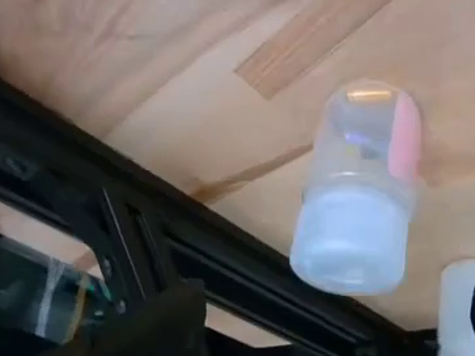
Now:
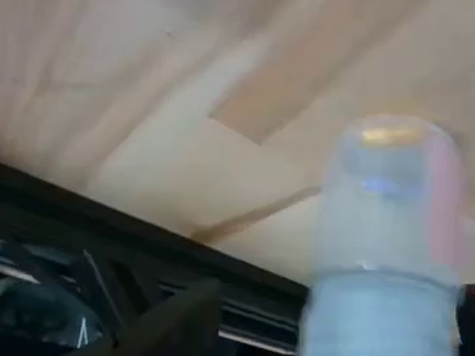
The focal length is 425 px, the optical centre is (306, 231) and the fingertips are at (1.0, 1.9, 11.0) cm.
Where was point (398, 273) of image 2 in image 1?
[371, 186]
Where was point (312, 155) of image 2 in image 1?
[308, 114]
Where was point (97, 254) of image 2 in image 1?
[113, 196]
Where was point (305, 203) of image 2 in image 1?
[296, 163]
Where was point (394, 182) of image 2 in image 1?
[369, 134]
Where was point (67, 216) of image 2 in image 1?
[91, 158]
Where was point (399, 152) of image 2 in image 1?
[376, 107]
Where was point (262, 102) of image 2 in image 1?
[278, 62]
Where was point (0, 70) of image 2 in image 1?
[75, 16]
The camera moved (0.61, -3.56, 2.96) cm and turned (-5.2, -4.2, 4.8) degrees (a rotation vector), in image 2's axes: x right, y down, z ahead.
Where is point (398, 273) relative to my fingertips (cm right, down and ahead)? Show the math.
In image 1: (371, 186)
Lens distortion: small
Corrected for the turn = (371, 186) rotated by (5.2, 4.2, -4.8) degrees = (399, 139)
Parallax in y = 139 - 273 = -134 px
Pixels from centre = 139 - 231 = -92 px
Depth = (focal length * move down - pixels from centre * move ahead) / parallax = (425 * (-3.56) - (-92) * 2.96) / (-134) = (-1513 - (-272.32)) / (-134) = -1240.68 / (-134) = 9.3 cm
Right of the camera = (x - centre x) * depth / focal length = (398 - 306) * 9.3 / 425 = 2.0 cm
Down from the camera = (y - centre y) * depth / focal length = (273 - 231) * 9.3 / 425 = 0.9 cm
From the fingertips = (right, down, depth) - fingertips = (2.0, 0.9, 9.3) - (1.0, 1.9, 11.0) = (1.0, -1.0, -1.7) cm
If I closed now, would that point be between the fingertips? maybe
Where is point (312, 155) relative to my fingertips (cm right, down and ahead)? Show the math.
In image 1: (308, 114)
Lens distortion: small
Corrected for the turn = (308, 114) rotated by (5.2, 4.2, -4.8) degrees = (328, 70)
Parallax in y = 70 - 155 = -85 px
Pixels from centre = 70 - 231 = -161 px
Depth = (focal length * move down - pixels from centre * move ahead) / parallax = (425 * (-3.56) - (-161) * 2.96) / (-85) = (-1513 - (-476.56)) / (-85) = -1036.44 / (-85) = 12.2 cm
Right of the camera = (x - centre x) * depth / focal length = (312 - 306) * 12.2 / 425 = 0.2 cm
Down from the camera = (y - centre y) * depth / focal length = (155 - 231) * 12.2 / 425 = -2.2 cm
From the fingertips = (right, down, depth) - fingertips = (0.2, -2.2, 12.2) - (1.0, 1.9, 11.0) = (-0.8, -4.1, 1.2) cm
If I closed now, would that point be between the fingertips? no
